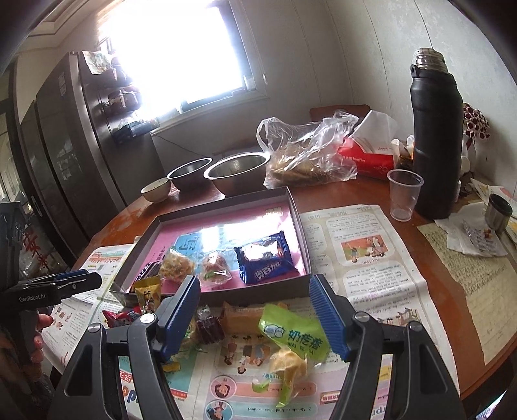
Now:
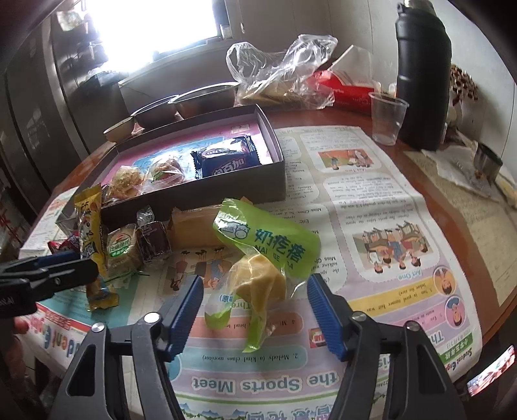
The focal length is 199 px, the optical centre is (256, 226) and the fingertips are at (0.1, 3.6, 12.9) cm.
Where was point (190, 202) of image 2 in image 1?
[237, 299]
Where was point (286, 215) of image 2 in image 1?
[311, 312]
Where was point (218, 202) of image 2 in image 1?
[260, 301]
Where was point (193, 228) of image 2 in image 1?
[242, 323]
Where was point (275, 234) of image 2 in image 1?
[302, 333]
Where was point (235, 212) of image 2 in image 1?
[274, 317]
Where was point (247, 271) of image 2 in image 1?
[282, 362]
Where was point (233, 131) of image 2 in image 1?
[267, 215]
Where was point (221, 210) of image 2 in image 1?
[264, 313]
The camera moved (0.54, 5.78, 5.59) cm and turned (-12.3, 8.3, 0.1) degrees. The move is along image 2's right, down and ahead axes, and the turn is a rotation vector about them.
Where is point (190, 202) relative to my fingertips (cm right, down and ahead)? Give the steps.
In image 1: (237, 299)
Lens distortion: too large to triangulate
Estimated depth ≈ 16.9 cm
Right of the camera ≈ -5.9 cm
Down from the camera ≈ -2.1 cm
From the fingertips = (right, down, depth) − fingertips = (-5.9, -2.1, 16.9) − (0.1, 3.6, 12.9) = (-6.0, -5.7, 4.0) cm
Between the fingers? no
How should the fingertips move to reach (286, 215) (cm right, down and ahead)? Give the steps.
In image 1: (311, 312)
Lens distortion: too large to triangulate
Estimated depth ≈ 16.5 cm
Right of the camera = (x − centre x) × depth / focal length = (286 − 256) × 16.5 / 199 = 2.5 cm
Down from the camera = (y − centre y) × depth / focal length = (215 − 226) × 16.5 / 199 = -0.9 cm
From the fingertips = (right, down, depth) − fingertips = (2.5, -0.9, 16.5) − (0.1, 3.6, 12.9) = (2.4, -4.5, 3.6) cm
Between the fingers? no
